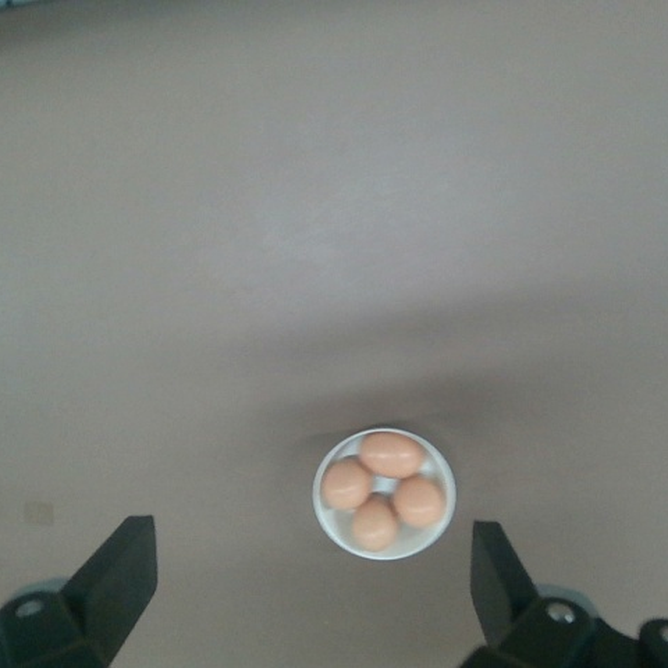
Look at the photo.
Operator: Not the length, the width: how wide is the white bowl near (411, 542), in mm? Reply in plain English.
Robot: The white bowl near (411, 542) has a width of 119 millimeters.
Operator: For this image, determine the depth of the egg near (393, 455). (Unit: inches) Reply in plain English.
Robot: From where the picture was taken, the egg near (393, 455) is about 18.2 inches away.
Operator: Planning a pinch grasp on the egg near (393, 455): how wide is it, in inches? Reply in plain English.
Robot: The egg near (393, 455) is approximately 1.6 inches in width.
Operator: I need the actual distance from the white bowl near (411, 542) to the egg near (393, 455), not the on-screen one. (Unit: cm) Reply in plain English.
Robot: The Euclidean distance from the white bowl near (411, 542) to the egg near (393, 455) measures 8.4 centimeters.
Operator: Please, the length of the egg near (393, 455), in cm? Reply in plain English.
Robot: The real-world length of the egg near (393, 455) comes to approximately 5.7 centimeters.
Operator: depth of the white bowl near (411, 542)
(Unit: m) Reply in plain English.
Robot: The distance from the camera to the white bowl near (411, 542) is 0.479 meters.
